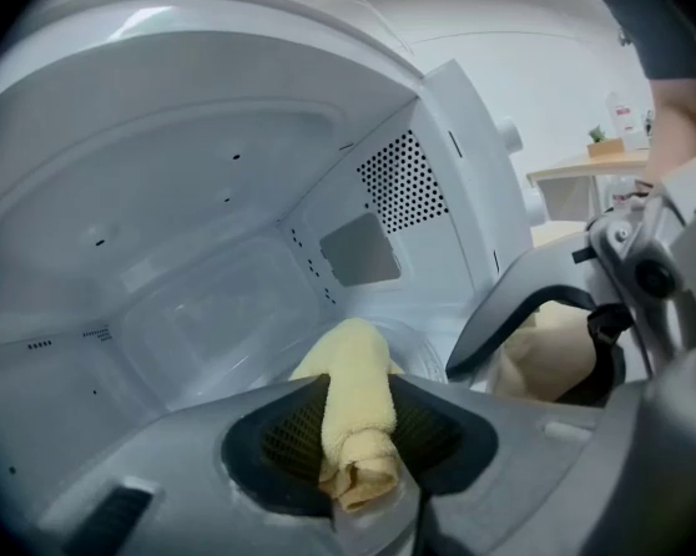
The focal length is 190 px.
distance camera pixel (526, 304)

0.072 meters.

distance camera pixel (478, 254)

0.116 meters.

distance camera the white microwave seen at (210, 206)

0.148 meters.

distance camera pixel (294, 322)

0.294 meters.

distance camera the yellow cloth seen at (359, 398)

0.077 meters.

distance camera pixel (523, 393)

0.098 meters.

